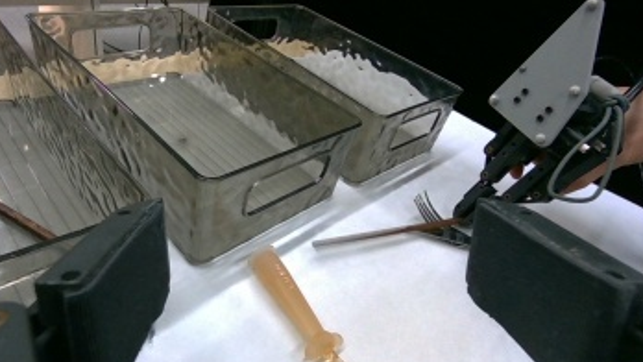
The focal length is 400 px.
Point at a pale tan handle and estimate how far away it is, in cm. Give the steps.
Location: (272, 274)
Opposite edges: (253, 256), (328, 354)
Span in the image = √((328 - 253)² + (354 - 256)²) = 123 px
Real span ≈ 7.8 cm
Distance from the camera = focal length × real span / span in the image = 400 × 7.8 / 123 = 25.4 cm
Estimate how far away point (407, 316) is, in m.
0.273
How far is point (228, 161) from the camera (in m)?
0.361
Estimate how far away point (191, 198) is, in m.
0.234
